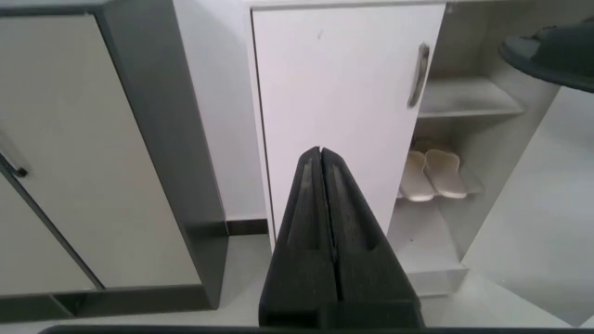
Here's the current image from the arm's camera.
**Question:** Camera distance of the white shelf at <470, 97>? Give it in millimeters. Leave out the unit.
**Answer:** 651

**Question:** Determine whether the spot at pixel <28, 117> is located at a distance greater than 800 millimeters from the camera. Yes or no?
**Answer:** No.

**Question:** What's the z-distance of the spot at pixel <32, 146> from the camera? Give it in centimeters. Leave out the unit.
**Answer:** 51.1

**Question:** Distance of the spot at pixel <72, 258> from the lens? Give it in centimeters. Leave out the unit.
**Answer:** 71.1

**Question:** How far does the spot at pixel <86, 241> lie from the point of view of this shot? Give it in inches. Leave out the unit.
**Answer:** 26.7

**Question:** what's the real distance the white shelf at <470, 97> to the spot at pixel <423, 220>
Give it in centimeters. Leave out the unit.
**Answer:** 44.2

